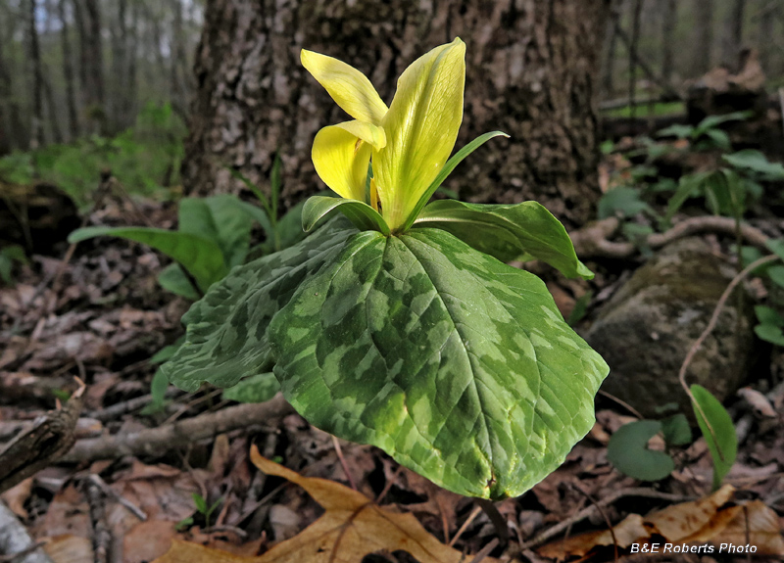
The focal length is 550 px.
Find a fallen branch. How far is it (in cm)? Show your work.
Location: (177, 432)
Opposite edges: (62, 459), (289, 406)
Apparent size = sqrt((289 - 62)^2 + (459 - 406)^2) = 233 px
True size ≈ 12.7 cm
Depth = focal length * true size / apparent size = 550 * 12.7 / 233 = 30.0 cm
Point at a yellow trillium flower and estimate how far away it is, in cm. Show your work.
Location: (389, 128)
Opposite edges: (344, 197), (456, 38)
Apparent size = sqrt((456 - 344)^2 + (197 - 38)^2) = 194 px
True size ≈ 6.3 cm
Depth = focal length * true size / apparent size = 550 * 6.3 / 194 = 17.9 cm
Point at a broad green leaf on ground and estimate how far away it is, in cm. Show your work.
Location: (439, 361)
Opposite edges: (292, 300), (592, 423)
Apparent size = sqrt((592 - 292)^2 + (423 - 300)^2) = 324 px
True size ≈ 9.1 cm
Depth = focal length * true size / apparent size = 550 * 9.1 / 324 = 15.4 cm
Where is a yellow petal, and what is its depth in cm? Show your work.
Location: (420, 128)
Opposite edges: (387, 222), (456, 38)
Apparent size = sqrt((456 - 387)^2 + (222 - 38)^2) = 197 px
True size ≈ 6.4 cm
Depth = focal length * true size / apparent size = 550 * 6.4 / 197 = 17.9 cm
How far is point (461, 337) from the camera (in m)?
0.154
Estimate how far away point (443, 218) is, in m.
0.198
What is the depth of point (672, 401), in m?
0.295
